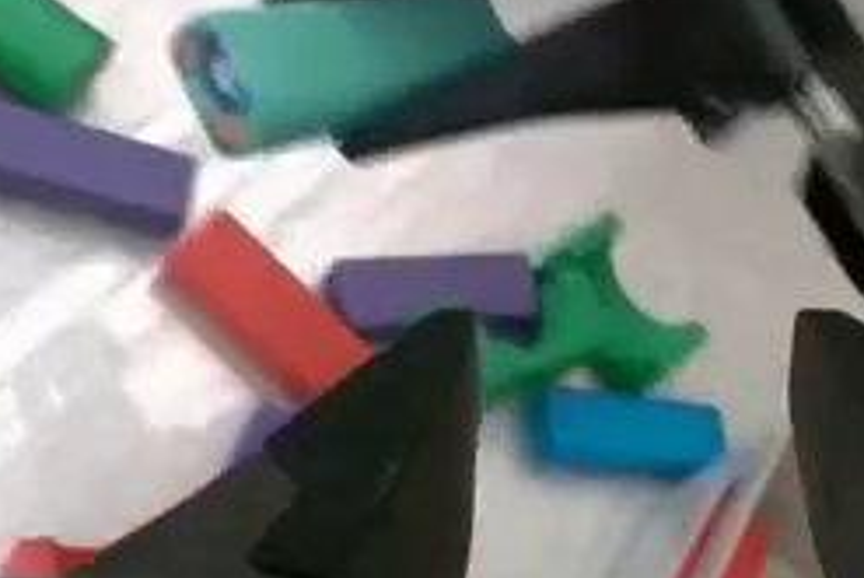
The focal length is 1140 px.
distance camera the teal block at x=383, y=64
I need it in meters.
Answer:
0.21 m
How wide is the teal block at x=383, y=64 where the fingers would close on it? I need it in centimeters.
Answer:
2 cm
